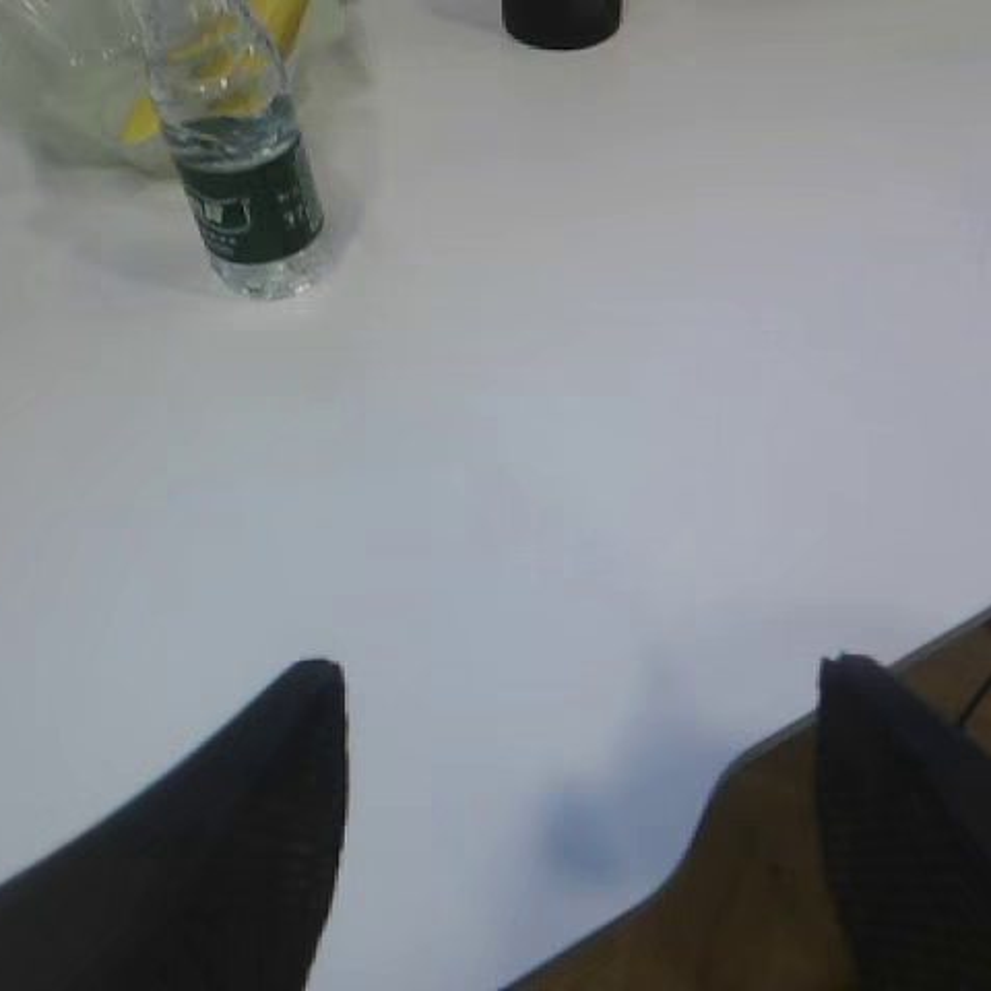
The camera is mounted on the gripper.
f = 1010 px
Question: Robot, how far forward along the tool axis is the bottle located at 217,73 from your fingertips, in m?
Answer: 0.353

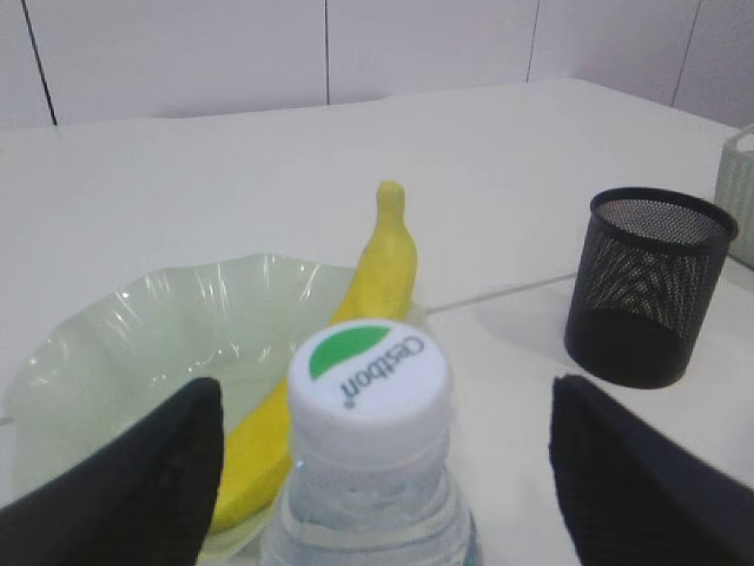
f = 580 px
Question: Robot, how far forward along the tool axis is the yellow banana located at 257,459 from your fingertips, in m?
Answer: 0.124

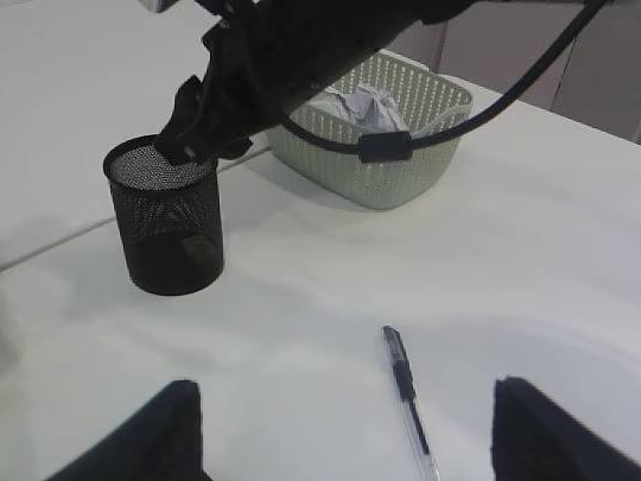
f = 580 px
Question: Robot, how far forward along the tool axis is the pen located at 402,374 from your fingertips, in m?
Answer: 0.269

